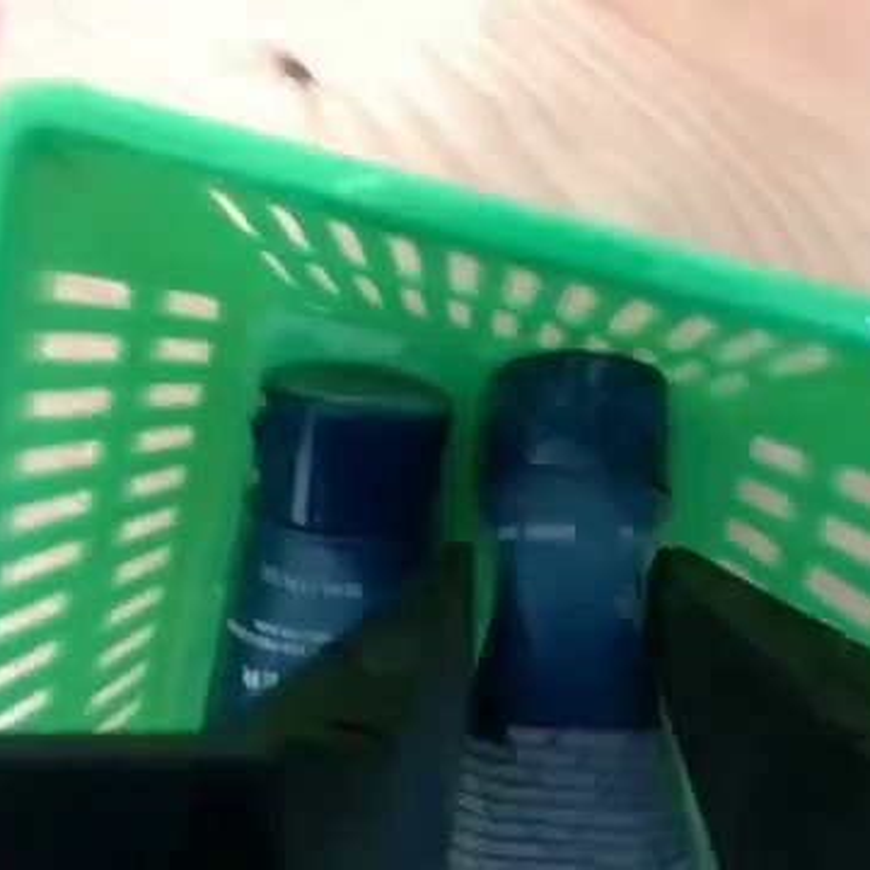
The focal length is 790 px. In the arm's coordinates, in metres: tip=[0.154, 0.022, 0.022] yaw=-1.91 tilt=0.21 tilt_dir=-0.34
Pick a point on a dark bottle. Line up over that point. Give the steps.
Dark bottle: pixel (569, 569)
Spot straight below the gripper: (560, 578)
Offset right in the picture ~ 0.000 m
Offset up in the picture ~ 0.007 m
Picture right, in the arm's axes = (cos(yaw), sin(yaw)) = (cos(-1.91), sin(-1.91)) = (-0.333, -0.943)
Picture up, in the arm's axes = (-sin(yaw), cos(yaw)) = (0.943, -0.333)
Move = offset right * picture right + offset up * picture up = 0.000 * (-0.333, -0.943) + 0.007 * (0.943, -0.333) = (0.007, -0.002) m
Goal = tip + move = (0.154, 0.022) + (0.007, -0.002) = (0.161, 0.020) m
Length of the move = sqrt(0.007**2 + (-0.002)**2) = 0.007 m
Already lined up (within 0.02 m)? 0.007 < 0.02, so yes
